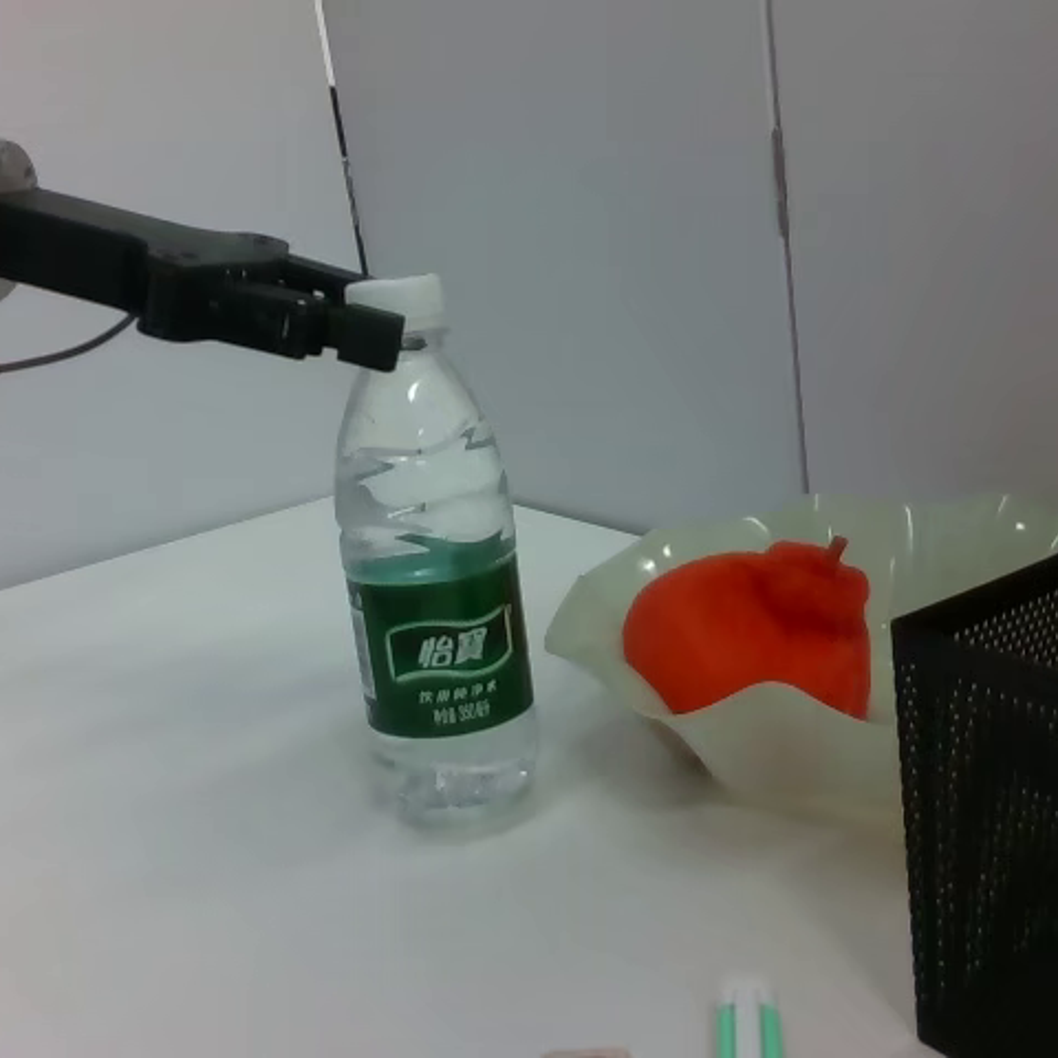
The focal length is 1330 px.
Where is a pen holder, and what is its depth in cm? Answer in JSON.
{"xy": [1050, 796], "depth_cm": 27.3}
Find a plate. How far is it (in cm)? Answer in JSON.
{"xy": [752, 715], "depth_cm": 40.2}
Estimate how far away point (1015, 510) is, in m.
0.537
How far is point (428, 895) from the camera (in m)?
0.423
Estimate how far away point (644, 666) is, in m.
0.466
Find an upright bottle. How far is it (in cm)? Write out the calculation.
Location: (439, 598)
Edges: (397, 278), (459, 817)
Size in the image = sqrt((459 - 397)^2 + (817 - 278)^2) = 543 px
True size ≈ 18.1 cm
Distance from the camera = focal length * true size / size in the image = 1330 * 18.1 / 543 = 44.3 cm
